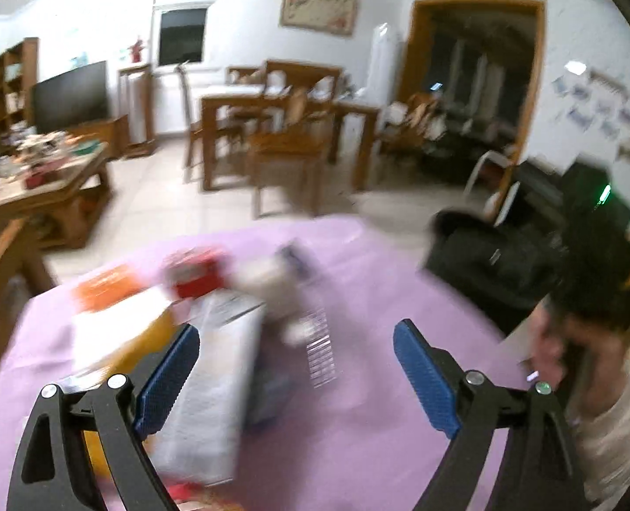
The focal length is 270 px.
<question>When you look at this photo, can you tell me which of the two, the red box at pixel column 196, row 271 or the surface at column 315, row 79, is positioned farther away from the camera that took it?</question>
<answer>The surface at column 315, row 79</answer>
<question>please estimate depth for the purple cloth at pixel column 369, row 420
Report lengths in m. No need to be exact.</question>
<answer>0.2 meters</answer>
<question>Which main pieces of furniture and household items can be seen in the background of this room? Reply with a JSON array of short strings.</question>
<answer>["dining table", "wooden chairs", "television", "bookshelf", "coffee table", "framed picture"]</answer>
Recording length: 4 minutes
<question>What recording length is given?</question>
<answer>The recording length is given as 4 minutes.</answer>
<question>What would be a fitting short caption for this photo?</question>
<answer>Gripper over a cluttered table at home</answer>
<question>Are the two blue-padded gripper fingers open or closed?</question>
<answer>The gripper fingers are open, with a wide gap between them.</answer>
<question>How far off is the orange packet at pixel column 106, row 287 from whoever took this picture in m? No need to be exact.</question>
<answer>0.2 meters</answer>
